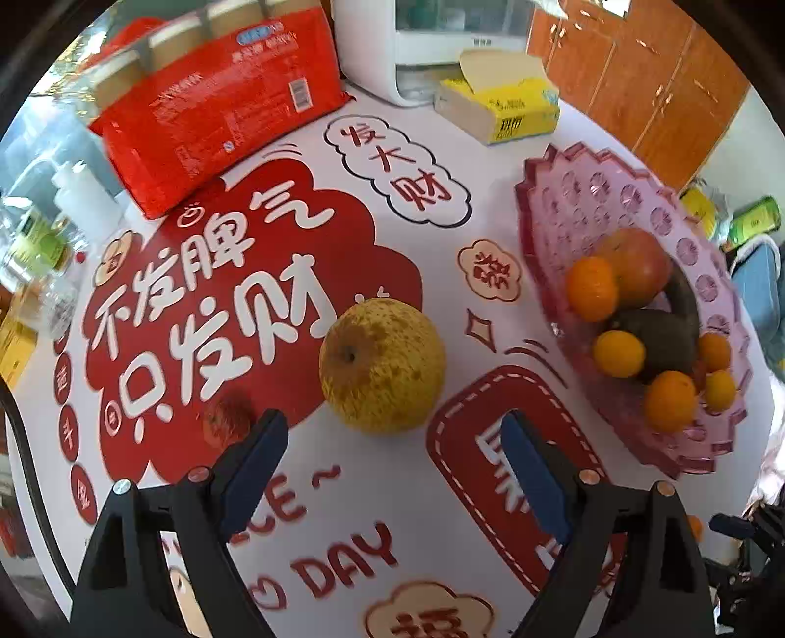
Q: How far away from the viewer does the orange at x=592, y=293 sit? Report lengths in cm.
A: 16
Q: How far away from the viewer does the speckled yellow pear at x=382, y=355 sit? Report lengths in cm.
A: 13
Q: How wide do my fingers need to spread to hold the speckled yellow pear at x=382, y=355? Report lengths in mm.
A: 63
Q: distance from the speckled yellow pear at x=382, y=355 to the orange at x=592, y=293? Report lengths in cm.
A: 14
